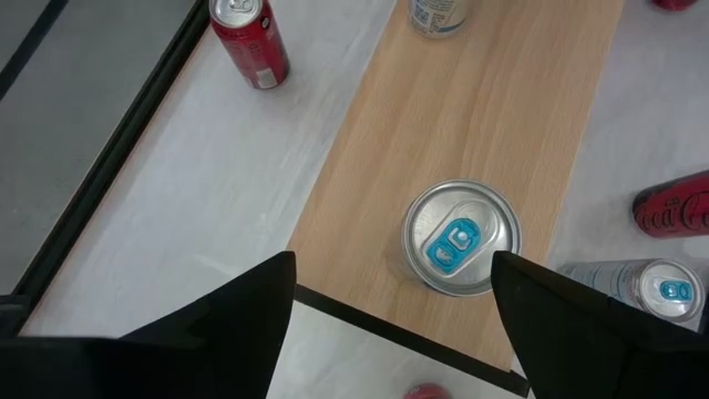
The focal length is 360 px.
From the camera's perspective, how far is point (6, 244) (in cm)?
46.2

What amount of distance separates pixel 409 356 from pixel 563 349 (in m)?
0.363

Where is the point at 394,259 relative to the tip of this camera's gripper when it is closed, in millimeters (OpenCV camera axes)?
(19, 26, 174)

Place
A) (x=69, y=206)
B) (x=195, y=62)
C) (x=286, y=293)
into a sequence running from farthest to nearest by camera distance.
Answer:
(x=195, y=62), (x=69, y=206), (x=286, y=293)

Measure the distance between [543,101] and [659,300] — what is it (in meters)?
0.189

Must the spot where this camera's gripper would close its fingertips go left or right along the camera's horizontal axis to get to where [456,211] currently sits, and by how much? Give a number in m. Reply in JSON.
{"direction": "right", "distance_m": 0.034}

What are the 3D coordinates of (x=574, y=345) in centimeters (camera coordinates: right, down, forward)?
(4.3, 2.8, 7.0)

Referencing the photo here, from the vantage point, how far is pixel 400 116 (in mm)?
307

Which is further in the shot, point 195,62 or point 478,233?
point 195,62

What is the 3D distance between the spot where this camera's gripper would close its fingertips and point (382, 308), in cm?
17.7

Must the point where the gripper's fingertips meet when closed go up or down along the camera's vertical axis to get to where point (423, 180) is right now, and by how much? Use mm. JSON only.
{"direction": "up", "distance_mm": 38}

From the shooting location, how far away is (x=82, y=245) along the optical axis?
435 mm

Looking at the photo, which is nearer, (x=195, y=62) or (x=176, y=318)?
(x=176, y=318)

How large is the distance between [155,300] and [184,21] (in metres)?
0.367

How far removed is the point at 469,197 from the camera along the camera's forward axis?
0.527ft

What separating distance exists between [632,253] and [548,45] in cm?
27.8

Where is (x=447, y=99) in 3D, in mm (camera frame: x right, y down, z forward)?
(77, -90, 311)

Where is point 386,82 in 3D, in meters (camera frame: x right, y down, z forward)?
(0.025, -0.105, 0.314)

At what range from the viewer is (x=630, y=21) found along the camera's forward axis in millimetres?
486

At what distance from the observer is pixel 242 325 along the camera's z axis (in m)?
0.069

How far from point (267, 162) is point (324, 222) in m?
0.196

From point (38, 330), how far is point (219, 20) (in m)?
0.412

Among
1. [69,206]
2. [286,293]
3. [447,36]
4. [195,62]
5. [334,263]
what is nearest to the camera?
[286,293]

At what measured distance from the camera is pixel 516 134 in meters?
0.304

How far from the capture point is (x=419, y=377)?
0.402m

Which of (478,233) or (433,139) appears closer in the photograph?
(478,233)

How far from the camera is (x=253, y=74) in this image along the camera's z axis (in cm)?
43.2
